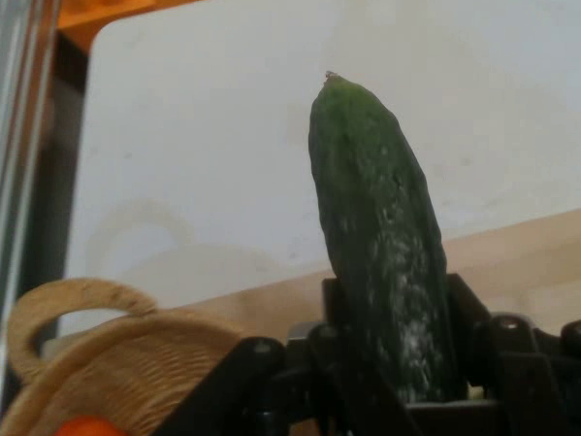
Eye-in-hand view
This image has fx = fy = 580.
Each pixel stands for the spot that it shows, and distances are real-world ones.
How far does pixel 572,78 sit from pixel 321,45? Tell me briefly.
Around 207 mm.
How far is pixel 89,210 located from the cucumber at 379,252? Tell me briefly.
About 444 mm.
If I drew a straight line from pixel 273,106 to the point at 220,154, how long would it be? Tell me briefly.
Around 63 mm, point to point.
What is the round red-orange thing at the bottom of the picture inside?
A woven basket
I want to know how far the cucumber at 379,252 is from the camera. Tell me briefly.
Roughly 153 mm.
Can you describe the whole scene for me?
A dark green cucumber is held upright in the view by a black mechanical gripper. Behind it are a white board-like surface and a strip of light wood-coloured surface. A tan woven basket with a looped handle sits at the lower left, with something red-orange partly visible inside.
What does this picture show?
A black robotic gripper holds a dark green cucumber above a pale surface, with a woven basket nearby.
